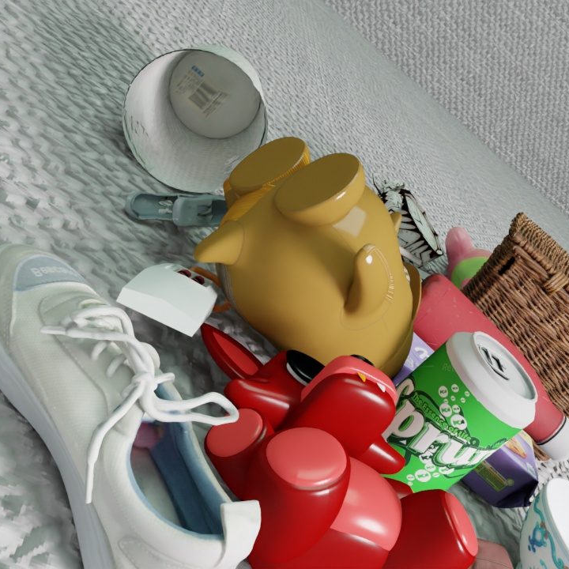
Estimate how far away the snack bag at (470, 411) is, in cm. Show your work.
Edge pixels: (386, 477), (520, 363)
True size across the view ≈ 16.9 cm
Size in the image = √((520 − 386)² + (477 − 363)²) = 176 px
Focal length ≈ 730 px
Depth = focal length × true size / size in the image = 730 × 16.9 / 176 = 70.1 cm
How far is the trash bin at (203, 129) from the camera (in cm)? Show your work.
Edge pixels: (194, 47), (194, 192)
True size across the view ≈ 14.8 cm
Size in the image = 192 − 47 = 145 px
Depth = focal length × true size / size in the image = 730 × 14.8 / 145 = 74.5 cm
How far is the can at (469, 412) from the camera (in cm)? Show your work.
Edge pixels: (386, 476), (522, 366)
True size across the view ≈ 13.8 cm
Size in the image = √((522 − 386)² + (476 − 366)²) = 175 px
Depth = focal length × true size / size in the image = 730 × 13.8 / 175 = 57.6 cm
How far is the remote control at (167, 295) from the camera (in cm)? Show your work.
Edge pixels: (133, 277), (210, 314)
True size across the view ≈ 5.9 cm
Size in the image = √((210 − 133)² + (314 − 277)²) = 85 px
Depth = focal length × true size / size in the image = 730 × 5.9 / 85 = 50.7 cm
